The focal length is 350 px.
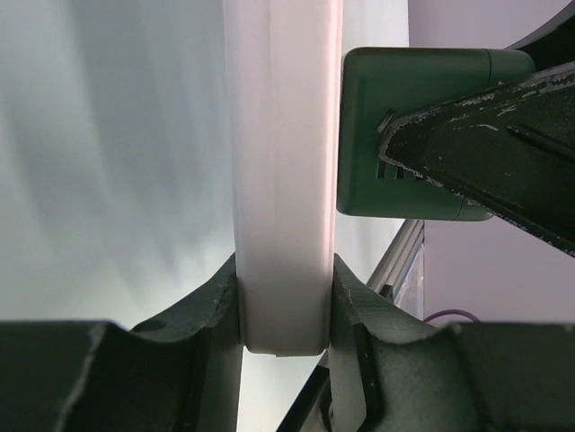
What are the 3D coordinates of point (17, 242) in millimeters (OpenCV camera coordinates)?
(-93, 8, 118)

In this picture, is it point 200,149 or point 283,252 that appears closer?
point 283,252

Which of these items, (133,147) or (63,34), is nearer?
(63,34)

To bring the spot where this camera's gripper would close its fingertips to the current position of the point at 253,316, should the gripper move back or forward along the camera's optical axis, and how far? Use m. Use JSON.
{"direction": "back", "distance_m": 0.036}

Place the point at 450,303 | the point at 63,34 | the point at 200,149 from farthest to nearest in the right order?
the point at 450,303 > the point at 200,149 > the point at 63,34

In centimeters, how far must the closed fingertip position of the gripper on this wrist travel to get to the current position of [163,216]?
6.4

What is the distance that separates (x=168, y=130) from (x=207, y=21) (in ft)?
0.205

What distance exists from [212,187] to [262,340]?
10.2 centimetres

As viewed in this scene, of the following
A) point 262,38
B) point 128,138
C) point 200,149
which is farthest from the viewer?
point 200,149

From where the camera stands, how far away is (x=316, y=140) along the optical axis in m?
0.100

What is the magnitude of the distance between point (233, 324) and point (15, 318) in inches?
3.19

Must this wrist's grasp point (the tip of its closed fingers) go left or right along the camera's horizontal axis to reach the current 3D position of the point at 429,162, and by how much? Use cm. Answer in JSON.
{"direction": "right", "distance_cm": 4.5}

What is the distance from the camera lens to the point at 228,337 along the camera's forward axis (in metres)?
0.094

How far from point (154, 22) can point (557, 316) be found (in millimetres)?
729

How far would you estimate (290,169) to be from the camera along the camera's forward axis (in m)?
0.103

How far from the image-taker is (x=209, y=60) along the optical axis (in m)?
0.182

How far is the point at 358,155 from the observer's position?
121 millimetres

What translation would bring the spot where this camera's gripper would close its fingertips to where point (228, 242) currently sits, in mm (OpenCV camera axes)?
(-35, -4, 59)

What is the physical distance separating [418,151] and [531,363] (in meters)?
0.085

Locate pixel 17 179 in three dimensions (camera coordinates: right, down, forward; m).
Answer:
(-0.092, -0.013, 0.117)

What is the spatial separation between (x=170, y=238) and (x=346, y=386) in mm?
117

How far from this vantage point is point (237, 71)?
0.312 ft

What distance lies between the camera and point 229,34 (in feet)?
0.305

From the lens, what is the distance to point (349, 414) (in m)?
0.082

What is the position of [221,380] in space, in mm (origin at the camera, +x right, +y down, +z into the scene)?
(-17, 39, 84)

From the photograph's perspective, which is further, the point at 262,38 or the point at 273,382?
the point at 273,382

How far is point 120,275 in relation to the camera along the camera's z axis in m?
0.152
